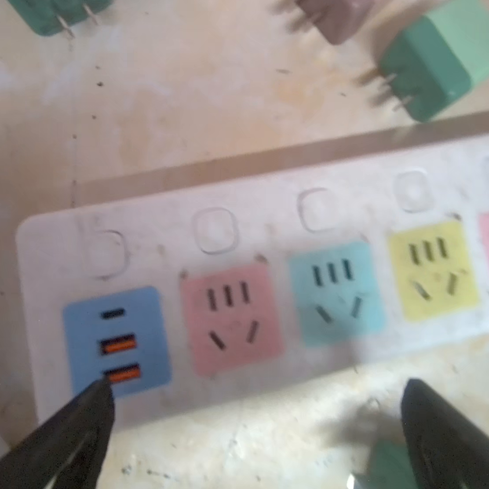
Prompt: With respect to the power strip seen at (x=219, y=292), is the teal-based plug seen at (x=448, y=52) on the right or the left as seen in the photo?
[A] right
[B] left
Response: A

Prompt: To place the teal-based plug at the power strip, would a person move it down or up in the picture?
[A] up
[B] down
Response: B

